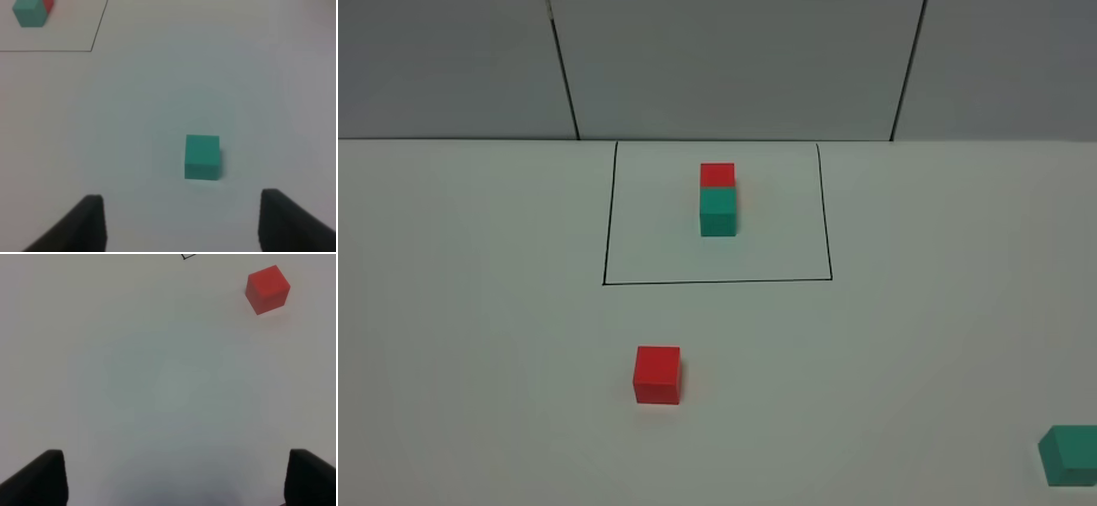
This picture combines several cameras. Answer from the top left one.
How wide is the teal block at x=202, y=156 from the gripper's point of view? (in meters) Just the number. 0.042
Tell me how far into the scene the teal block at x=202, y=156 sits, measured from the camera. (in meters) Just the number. 0.369
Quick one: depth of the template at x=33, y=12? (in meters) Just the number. 0.559
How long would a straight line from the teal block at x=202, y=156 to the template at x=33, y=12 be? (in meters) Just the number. 0.407
